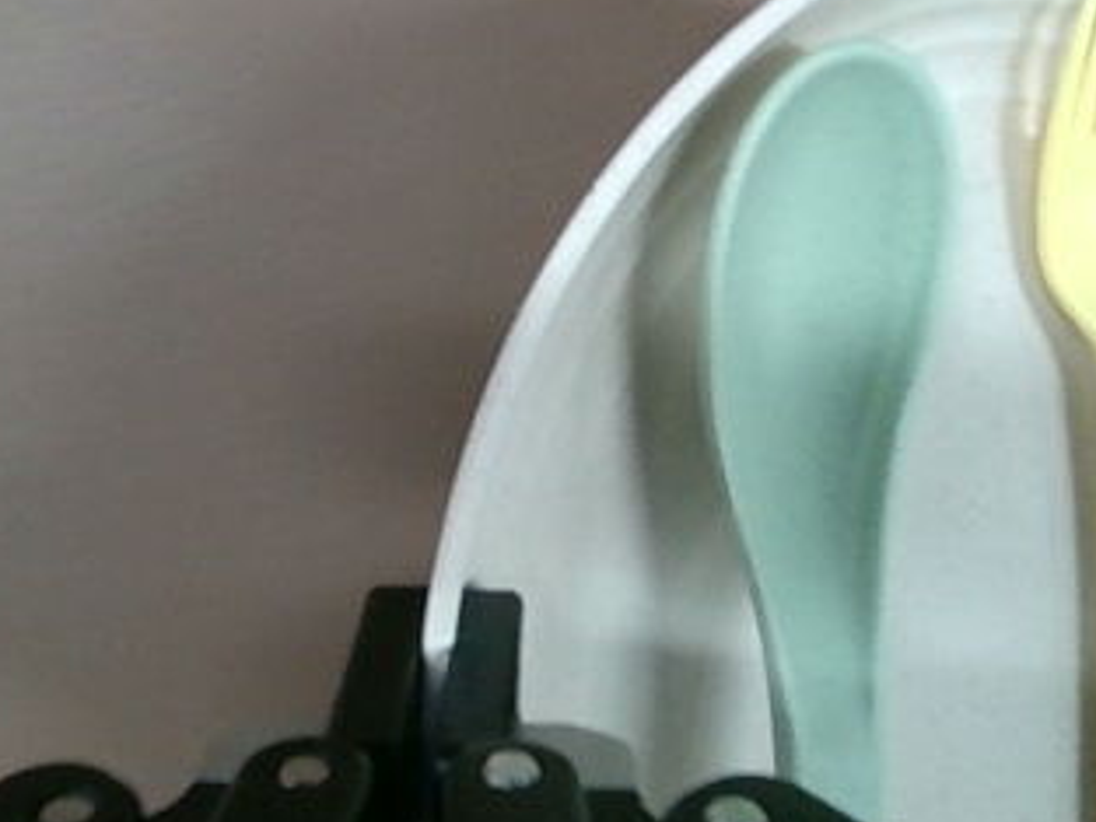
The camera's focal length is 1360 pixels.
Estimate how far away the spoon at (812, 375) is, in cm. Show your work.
True size ≈ 8.5 cm
Edge pixels: (773, 711), (851, 44)
Size in the image = sqrt((851 - 773)^2 + (711 - 44)^2) = 672 px
Distance from the camera = focal length * true size / size in the image = 1360 * 8.5 / 672 = 17.2 cm
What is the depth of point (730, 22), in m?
0.275
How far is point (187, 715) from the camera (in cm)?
25.8
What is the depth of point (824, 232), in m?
0.170
